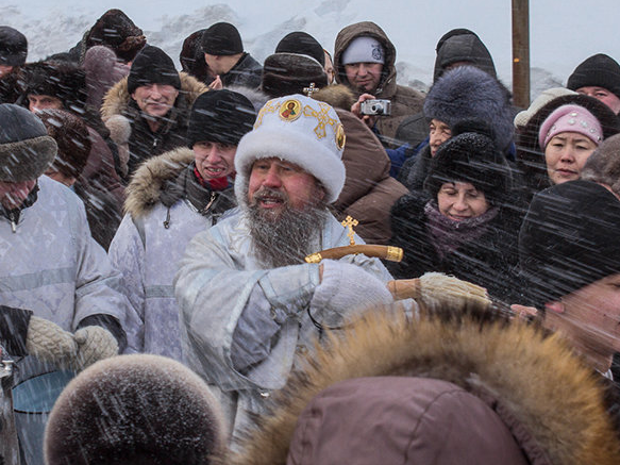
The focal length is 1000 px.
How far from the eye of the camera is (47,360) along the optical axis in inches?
152

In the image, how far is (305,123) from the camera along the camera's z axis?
3.61 metres

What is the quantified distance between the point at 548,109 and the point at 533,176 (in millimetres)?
389

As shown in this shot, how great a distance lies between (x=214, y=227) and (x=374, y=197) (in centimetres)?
142

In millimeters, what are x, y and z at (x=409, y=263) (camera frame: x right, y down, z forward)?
(457, 142, 4663)

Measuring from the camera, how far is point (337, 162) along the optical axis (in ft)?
12.1

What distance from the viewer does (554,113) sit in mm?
5263

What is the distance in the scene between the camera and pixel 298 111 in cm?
364

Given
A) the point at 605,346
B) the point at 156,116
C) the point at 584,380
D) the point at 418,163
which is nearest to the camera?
the point at 584,380

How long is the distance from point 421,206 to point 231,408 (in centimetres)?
169

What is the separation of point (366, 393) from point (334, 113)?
2689mm

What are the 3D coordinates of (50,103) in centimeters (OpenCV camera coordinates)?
(-175, -87, 661)

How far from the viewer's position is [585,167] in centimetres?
475

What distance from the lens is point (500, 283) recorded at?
4.32m

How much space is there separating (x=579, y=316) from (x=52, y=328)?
6.83 feet

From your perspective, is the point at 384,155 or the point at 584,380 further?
the point at 384,155

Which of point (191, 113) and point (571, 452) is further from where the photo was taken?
point (191, 113)

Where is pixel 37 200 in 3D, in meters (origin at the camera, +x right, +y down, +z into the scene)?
(-1.20, -0.14, 4.32)

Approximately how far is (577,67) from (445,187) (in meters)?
1.87

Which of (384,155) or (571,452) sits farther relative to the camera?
(384,155)

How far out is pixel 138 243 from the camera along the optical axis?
4.51 m

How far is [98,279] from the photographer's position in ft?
14.4

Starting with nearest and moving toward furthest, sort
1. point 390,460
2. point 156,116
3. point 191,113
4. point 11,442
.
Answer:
point 390,460 → point 11,442 → point 191,113 → point 156,116
